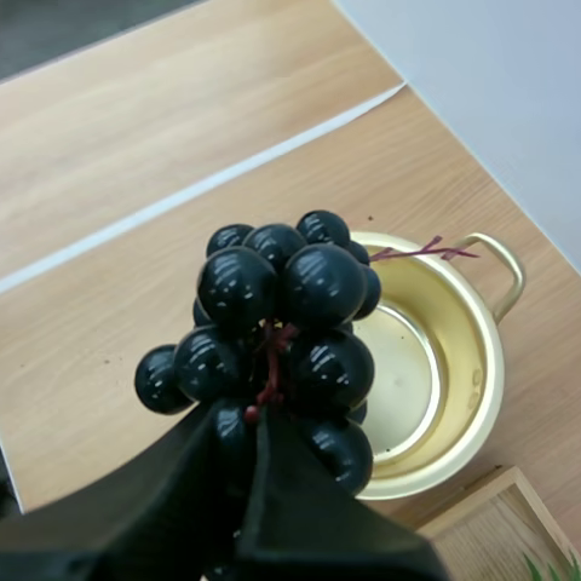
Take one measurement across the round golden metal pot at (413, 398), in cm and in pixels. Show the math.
Real size ≈ 14.7 cm
Edges: (401, 496), (447, 261)
Apparent size = √((447 - 401)² + (496 - 261)²) = 239 px
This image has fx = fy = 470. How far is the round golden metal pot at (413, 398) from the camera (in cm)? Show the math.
Depth = focal length · real size / apparent size = 470 · 14.7 / 239 = 28.9 cm
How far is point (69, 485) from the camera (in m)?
0.33
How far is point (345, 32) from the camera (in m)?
0.50
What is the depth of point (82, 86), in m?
0.47
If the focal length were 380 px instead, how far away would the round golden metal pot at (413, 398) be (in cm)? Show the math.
Depth = focal length · real size / apparent size = 380 · 14.7 / 239 = 23.4 cm
